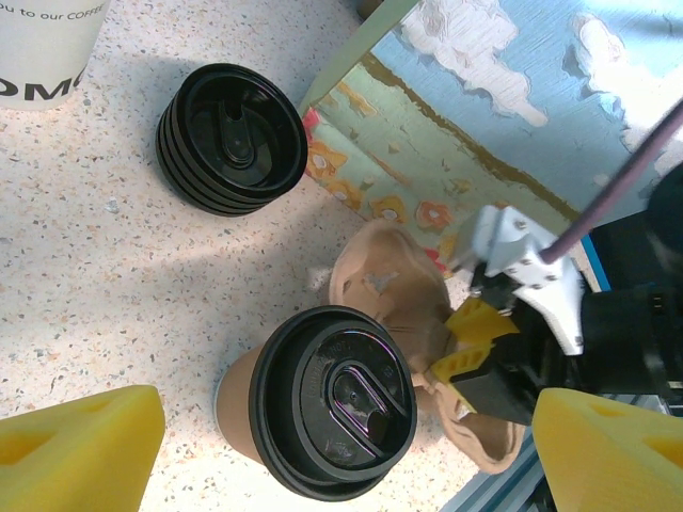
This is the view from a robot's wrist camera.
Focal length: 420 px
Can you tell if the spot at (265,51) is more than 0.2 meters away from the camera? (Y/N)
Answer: Y.
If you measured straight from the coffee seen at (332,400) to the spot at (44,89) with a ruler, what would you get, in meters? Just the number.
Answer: 0.22
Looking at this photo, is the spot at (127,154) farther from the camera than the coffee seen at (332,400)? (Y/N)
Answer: Y.
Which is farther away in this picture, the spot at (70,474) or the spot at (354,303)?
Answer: spot at (354,303)
